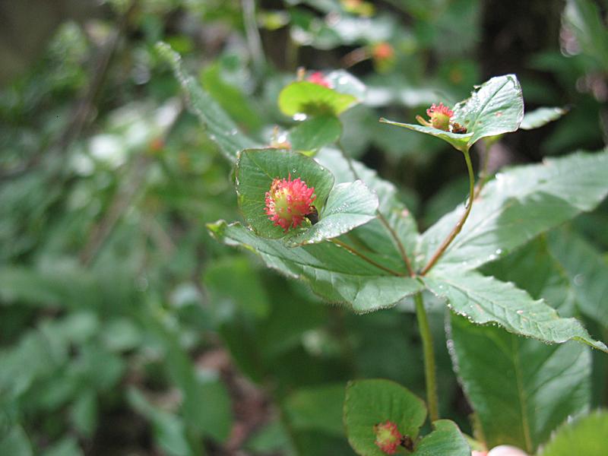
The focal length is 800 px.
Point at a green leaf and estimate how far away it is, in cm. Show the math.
Location: (327, 269)
Endpoints: (207, 226), (417, 290)
Apparent size = √((417 − 207)² + (290 − 226)²) = 220 px
True size ≈ 3.3 cm
Depth = focal length × true size / apparent size = 800 × 3.3 / 220 = 12.0 cm
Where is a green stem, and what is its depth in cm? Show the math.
Location: (427, 359)
Endpoints: (419, 292), (435, 419)
Apparent size = √((435 − 419)² + (419 − 292)²) = 128 px
True size ≈ 2.1 cm
Depth = focal length × true size / apparent size = 800 × 2.1 / 128 = 13.1 cm
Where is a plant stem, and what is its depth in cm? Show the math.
Location: (381, 217)
Endpoints: (339, 141), (415, 275)
Apparent size = √((415 − 339)² + (275 − 141)²) = 154 px
True size ≈ 2.6 cm
Depth = focal length × true size / apparent size = 800 × 2.6 / 154 = 13.5 cm
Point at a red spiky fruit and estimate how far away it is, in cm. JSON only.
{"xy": [289, 202], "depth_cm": 11.9}
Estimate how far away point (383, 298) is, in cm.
11.9
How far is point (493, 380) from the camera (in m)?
0.14
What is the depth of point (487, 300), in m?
0.12
